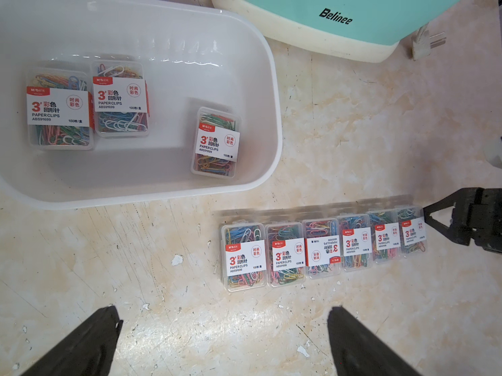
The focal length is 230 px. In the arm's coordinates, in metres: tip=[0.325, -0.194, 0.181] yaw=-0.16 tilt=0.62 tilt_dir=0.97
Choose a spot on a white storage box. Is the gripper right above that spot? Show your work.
White storage box: pixel (274, 105)
Spot straight below the gripper: (175, 255)
Gap right in the image ≈ 0.090 m
Gap up in the image ≈ 0.145 m
Image right, in the arm's axes = (cos(yaw), sin(yaw)) = (cos(-0.16), sin(-0.16)) = (0.987, -0.159)
Image up, in the arm's axes = (-sin(yaw), cos(yaw)) = (0.159, 0.987)
Move = gap right × image right + gap up × image up = 0.090 × (0.987, -0.159) + 0.145 × (0.159, 0.987) = (0.112, 0.129) m
Target = tip + move = (0.325, -0.194) + (0.112, 0.129) = (0.437, -0.065) m
Distance to move = √(0.112² + 0.129²) = 0.171 m
Lined up (within 0.02 m)? 0.171 ≥ 0.02, so no
